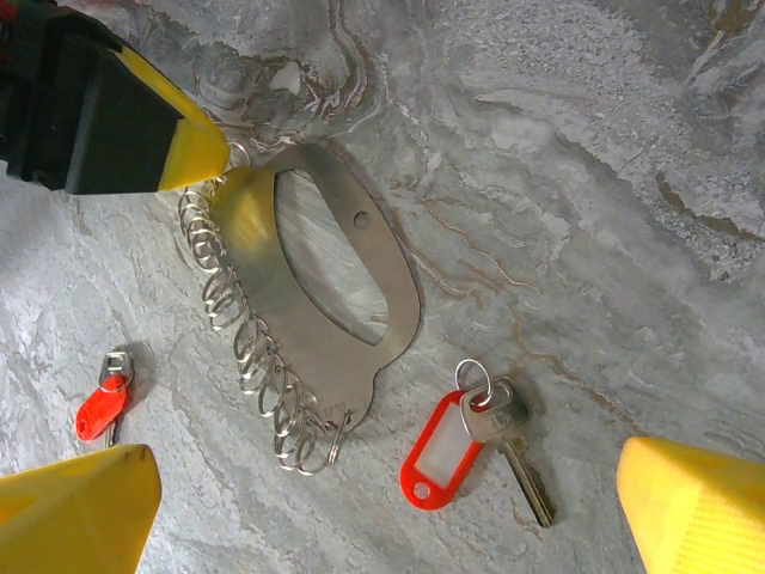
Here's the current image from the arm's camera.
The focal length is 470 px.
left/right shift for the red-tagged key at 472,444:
3.2 cm right
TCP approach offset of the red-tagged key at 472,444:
6.4 cm
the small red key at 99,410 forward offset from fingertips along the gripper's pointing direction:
13.3 cm
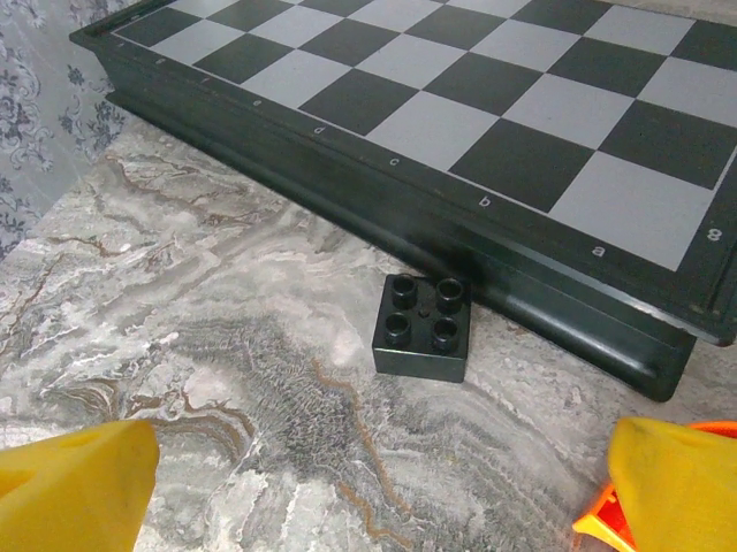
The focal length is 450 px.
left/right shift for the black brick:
1.5 cm right
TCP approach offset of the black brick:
6.5 cm
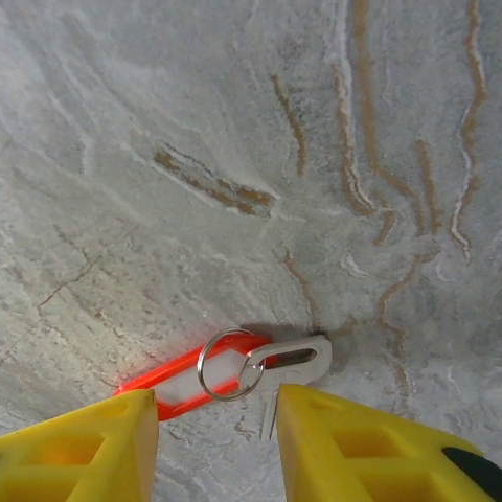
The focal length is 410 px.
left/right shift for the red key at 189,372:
0.7 cm left
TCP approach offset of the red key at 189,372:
1.3 cm
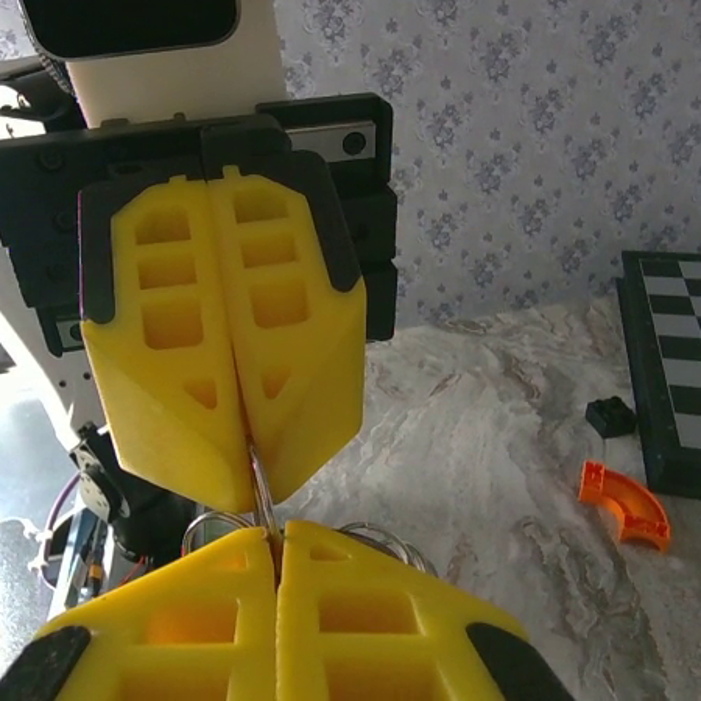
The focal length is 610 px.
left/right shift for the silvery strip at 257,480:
0.3 cm left
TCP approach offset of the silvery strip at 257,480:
0.6 cm
